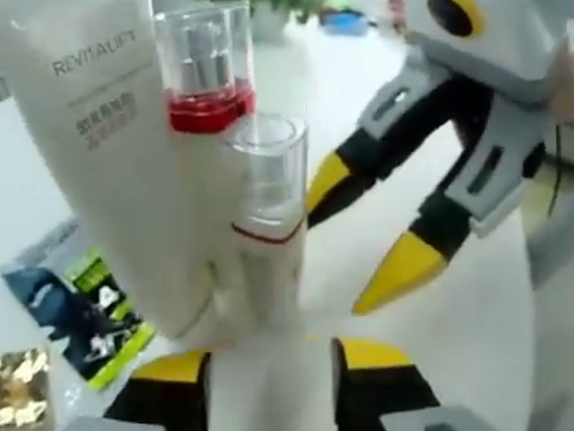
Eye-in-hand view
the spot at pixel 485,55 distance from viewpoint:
10.4 cm
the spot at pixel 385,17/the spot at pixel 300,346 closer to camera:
The spot at pixel 300,346
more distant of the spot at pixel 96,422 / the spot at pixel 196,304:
The spot at pixel 196,304
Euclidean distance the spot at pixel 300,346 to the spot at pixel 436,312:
9.3 cm
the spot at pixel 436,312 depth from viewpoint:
18.9 cm
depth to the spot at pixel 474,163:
12.4 cm
